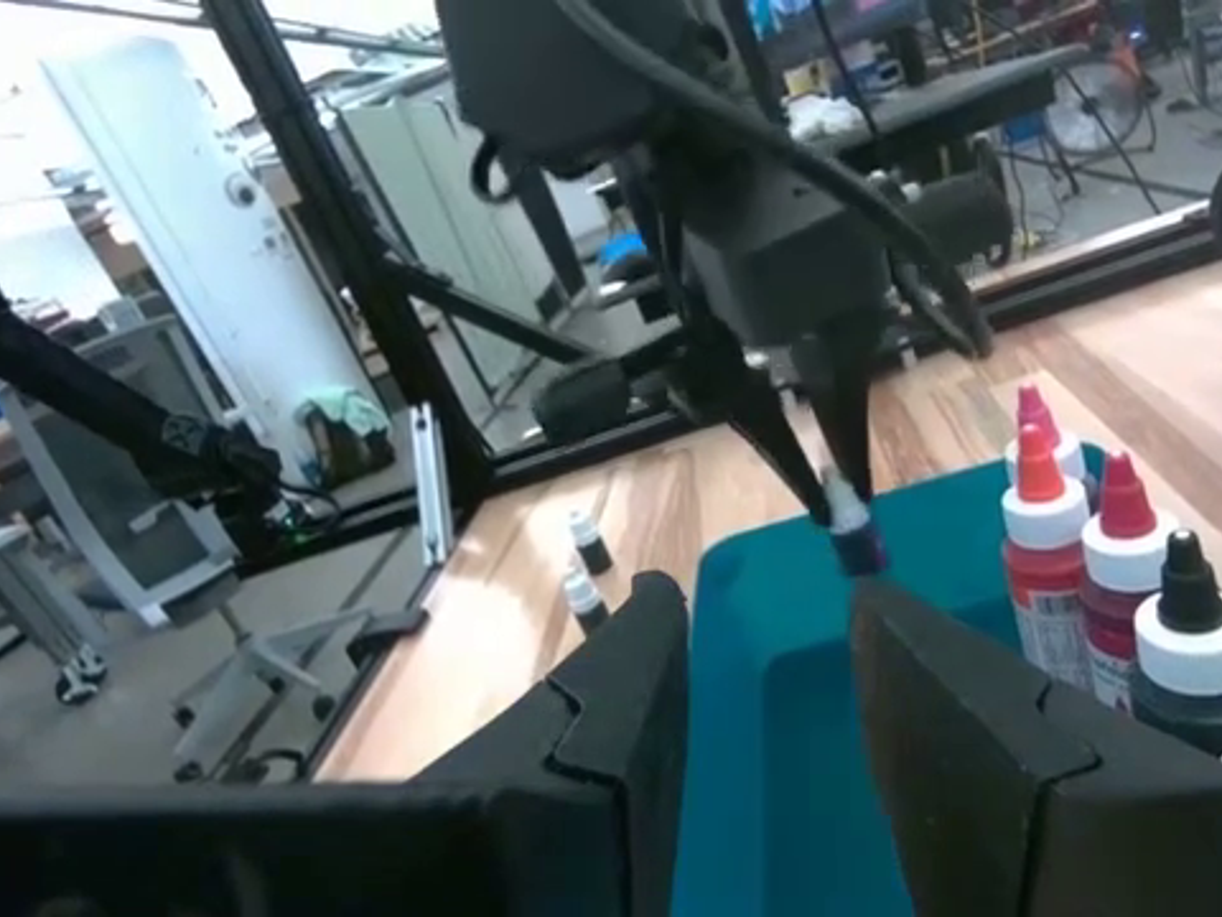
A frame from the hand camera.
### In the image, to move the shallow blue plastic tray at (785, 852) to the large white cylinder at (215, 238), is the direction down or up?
up

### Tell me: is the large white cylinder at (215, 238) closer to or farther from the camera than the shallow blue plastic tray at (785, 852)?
farther

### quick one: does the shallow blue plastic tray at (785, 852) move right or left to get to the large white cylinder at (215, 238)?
left

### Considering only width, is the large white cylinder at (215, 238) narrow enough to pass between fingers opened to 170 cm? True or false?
true

